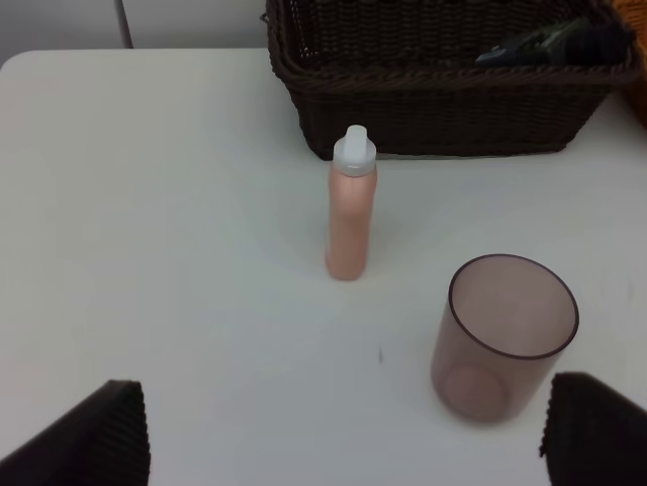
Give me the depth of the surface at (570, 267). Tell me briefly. Depth: 490 millimetres.
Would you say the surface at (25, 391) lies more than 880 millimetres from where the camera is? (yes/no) no
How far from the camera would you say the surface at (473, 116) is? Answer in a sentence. I'd estimate 515 millimetres.
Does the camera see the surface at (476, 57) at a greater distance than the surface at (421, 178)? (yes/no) yes
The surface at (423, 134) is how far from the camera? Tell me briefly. Around 533 millimetres.
